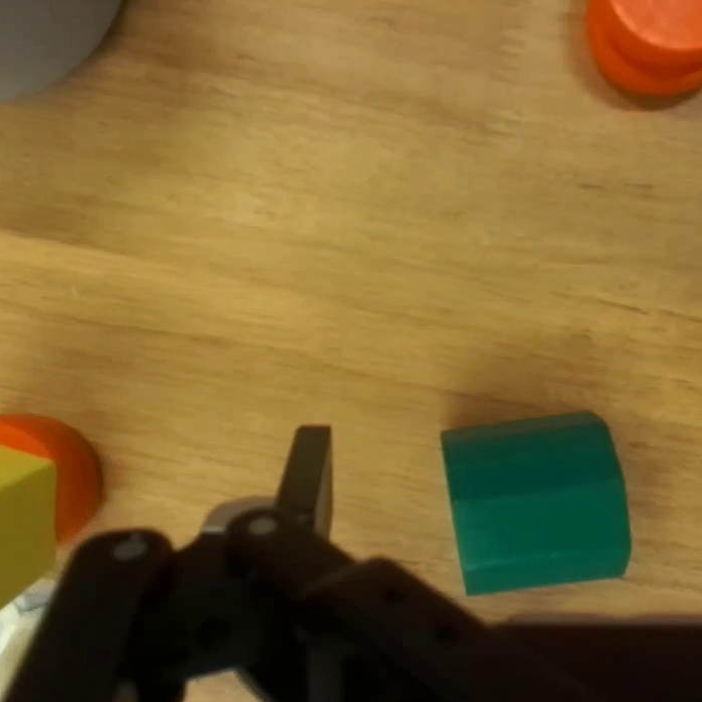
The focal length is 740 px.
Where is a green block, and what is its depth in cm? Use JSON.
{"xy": [532, 468], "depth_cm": 16.4}
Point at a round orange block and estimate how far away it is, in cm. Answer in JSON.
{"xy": [38, 435], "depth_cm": 18.2}
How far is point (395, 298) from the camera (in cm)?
19.3
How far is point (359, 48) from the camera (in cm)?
18.6
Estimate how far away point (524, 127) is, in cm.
18.7
